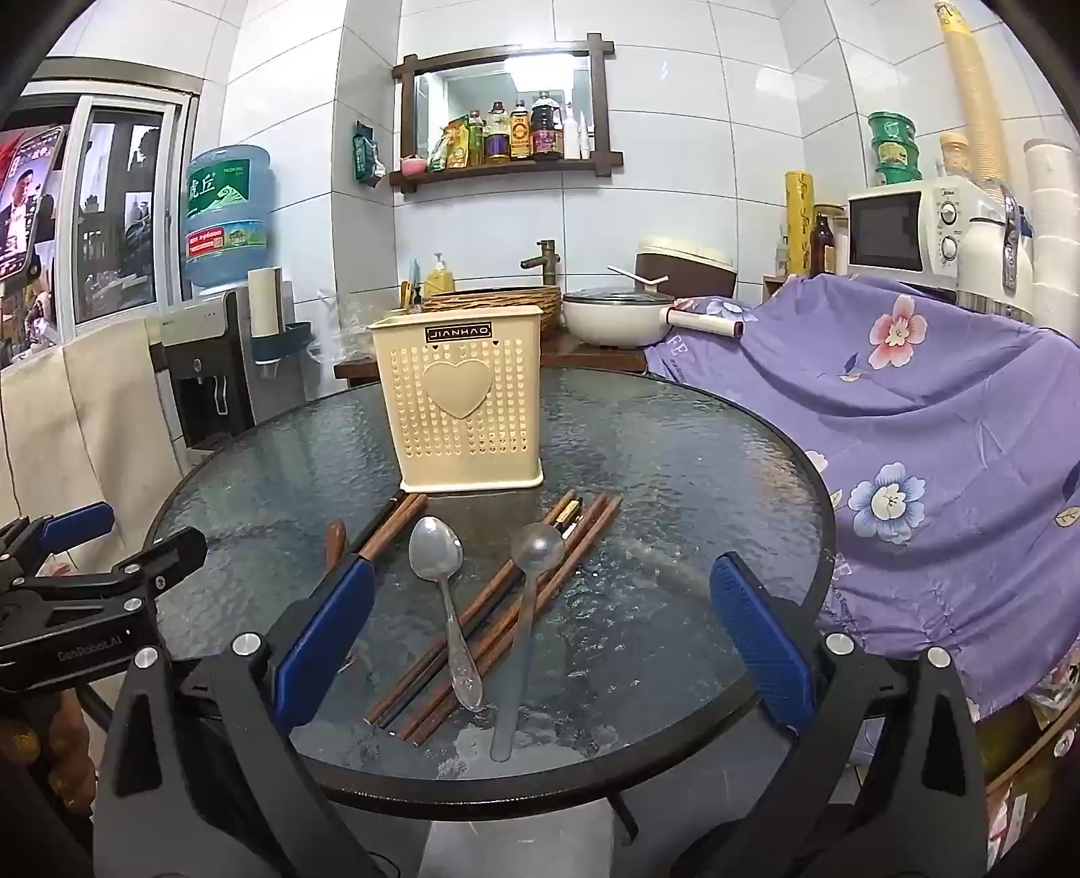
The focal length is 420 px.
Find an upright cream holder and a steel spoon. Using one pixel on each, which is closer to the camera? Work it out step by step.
Upright cream holder: pixel (463, 399), depth: about 34.2 cm
Steel spoon: pixel (443, 595), depth: about 24.0 cm
Comparison: 24.0 < 34.2
Closer: steel spoon
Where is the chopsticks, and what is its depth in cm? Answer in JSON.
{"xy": [469, 623], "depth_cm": 21.8}
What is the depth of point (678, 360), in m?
0.89
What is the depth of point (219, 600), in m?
0.22
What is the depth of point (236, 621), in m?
0.20
